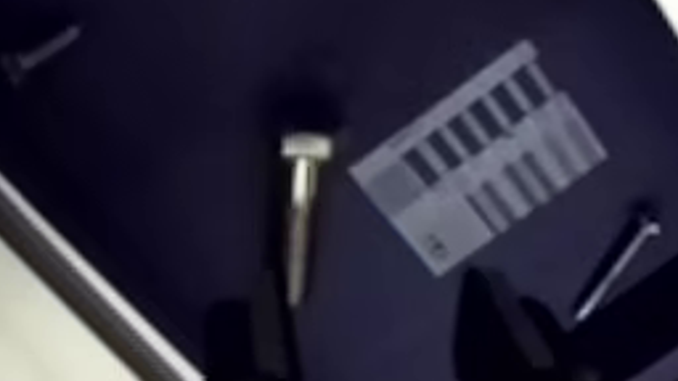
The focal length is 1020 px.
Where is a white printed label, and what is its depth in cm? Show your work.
Pixel: (501, 149)
Edge pixels: (394, 224), (568, 98)
Span in the image = sqrt((568 - 394)^2 + (224 - 98)^2) = 215 px
Actual span: about 4.9 cm
Depth = focal length * actual span / span in the image = 1020 * 4.9 / 215 = 23.2 cm
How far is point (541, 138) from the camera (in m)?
0.221
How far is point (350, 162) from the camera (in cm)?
22.6
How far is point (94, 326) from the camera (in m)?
0.260
